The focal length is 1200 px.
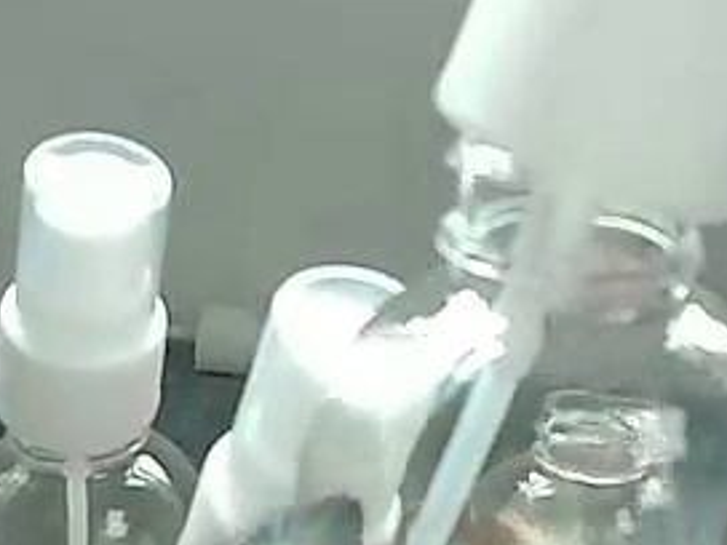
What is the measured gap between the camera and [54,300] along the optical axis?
0.528 ft

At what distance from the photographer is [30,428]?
173mm

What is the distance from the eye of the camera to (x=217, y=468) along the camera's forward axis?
129 mm

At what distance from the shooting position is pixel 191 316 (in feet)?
1.43

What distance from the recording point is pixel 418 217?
17.49 inches

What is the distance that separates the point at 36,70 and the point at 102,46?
2.1 centimetres

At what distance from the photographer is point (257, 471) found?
0.12 metres

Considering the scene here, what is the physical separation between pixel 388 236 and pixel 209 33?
99 millimetres

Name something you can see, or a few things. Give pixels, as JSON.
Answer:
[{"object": "clear bottle", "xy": [642, 450]}]

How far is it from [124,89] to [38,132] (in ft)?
0.10

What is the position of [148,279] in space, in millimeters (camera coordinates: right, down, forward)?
(-28, 1, 163)

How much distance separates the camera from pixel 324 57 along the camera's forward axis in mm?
409

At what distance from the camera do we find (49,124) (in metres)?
0.39

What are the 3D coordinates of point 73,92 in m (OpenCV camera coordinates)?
(-0.090, -0.056, 0.392)
